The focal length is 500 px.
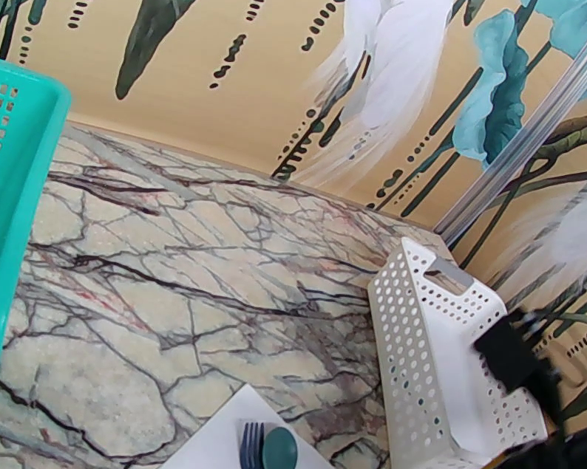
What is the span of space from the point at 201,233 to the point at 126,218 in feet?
0.277

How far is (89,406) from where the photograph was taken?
1.005 ft

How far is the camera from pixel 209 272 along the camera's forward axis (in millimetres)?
478

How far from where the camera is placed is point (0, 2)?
40.9 cm

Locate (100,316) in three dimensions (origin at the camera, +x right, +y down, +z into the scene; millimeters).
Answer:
(-151, 64, 367)

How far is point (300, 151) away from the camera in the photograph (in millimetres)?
712

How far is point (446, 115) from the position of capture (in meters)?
0.754

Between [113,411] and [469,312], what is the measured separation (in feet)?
1.693

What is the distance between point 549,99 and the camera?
79.0 cm

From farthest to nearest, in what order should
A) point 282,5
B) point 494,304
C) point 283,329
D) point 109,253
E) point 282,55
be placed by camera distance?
point 494,304, point 282,55, point 282,5, point 283,329, point 109,253

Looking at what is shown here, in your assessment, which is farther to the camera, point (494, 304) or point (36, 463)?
point (494, 304)

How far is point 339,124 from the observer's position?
70.0 centimetres

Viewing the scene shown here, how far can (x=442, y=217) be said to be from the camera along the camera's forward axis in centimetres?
94.7

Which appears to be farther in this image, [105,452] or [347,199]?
[347,199]

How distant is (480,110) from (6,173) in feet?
2.327

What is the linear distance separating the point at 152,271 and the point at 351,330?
234 mm

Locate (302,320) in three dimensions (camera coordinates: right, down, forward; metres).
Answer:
(0.010, 0.088, 0.507)

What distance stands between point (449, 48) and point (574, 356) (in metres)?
0.528

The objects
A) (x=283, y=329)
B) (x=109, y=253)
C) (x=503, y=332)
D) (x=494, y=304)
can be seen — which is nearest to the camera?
(x=503, y=332)

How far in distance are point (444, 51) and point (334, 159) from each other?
241 millimetres

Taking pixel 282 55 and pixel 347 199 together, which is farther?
pixel 347 199

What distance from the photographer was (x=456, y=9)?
614mm

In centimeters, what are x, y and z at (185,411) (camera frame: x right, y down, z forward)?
(-8.0, 13.4, 35.1)
